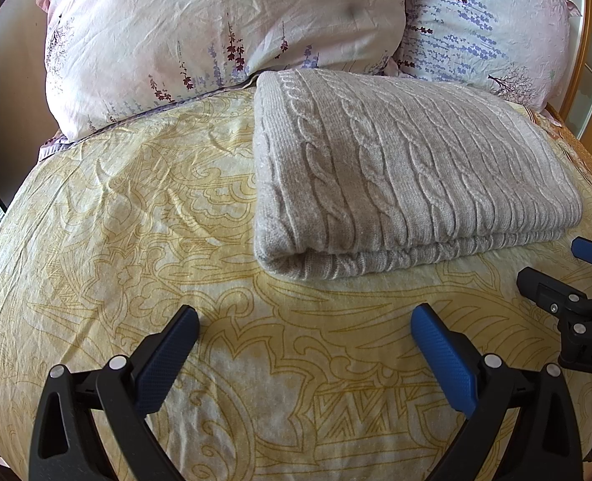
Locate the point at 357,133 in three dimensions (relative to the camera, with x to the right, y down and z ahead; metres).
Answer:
(0.031, -0.054, 0.119)

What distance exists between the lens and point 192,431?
0.08 m

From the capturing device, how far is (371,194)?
0.369 ft

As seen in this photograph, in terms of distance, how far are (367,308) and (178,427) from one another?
0.335 feet

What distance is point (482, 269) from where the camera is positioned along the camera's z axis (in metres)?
0.12

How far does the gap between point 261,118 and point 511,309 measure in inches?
7.07

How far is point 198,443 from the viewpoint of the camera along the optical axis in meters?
0.07

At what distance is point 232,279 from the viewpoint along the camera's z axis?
12.3 centimetres

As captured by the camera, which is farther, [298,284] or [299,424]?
[298,284]

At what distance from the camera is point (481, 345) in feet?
0.31

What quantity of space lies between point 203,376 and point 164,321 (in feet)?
0.11

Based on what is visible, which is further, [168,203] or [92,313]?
[168,203]

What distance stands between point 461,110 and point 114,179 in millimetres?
289

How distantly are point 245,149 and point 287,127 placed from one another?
0.09m

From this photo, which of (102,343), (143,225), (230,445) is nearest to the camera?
(230,445)

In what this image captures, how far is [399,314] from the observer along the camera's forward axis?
109 mm

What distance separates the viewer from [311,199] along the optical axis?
0.10 meters

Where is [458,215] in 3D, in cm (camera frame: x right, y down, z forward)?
(7.7, -1.2, 10.4)

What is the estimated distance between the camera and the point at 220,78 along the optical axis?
25.5 cm

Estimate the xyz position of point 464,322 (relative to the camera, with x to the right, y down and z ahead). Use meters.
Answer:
(0.083, 0.041, 0.103)

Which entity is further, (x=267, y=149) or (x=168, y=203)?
(x=168, y=203)

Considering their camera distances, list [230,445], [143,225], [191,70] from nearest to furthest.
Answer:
[230,445] → [143,225] → [191,70]

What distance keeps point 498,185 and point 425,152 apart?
0.164ft
